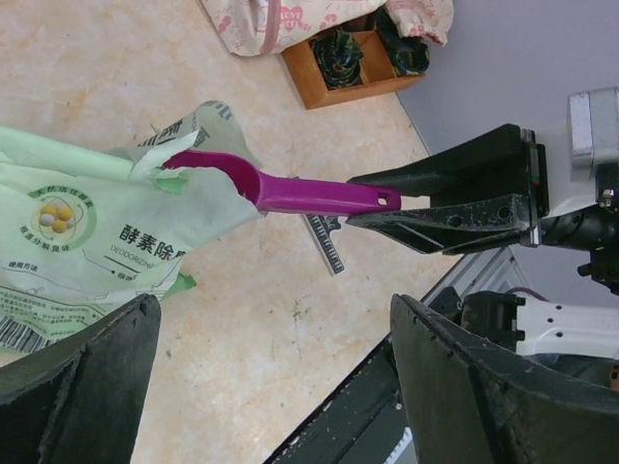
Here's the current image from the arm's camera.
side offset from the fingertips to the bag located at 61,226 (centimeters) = 14 to the left
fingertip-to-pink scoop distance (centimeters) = 18
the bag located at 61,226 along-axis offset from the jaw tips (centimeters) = 12
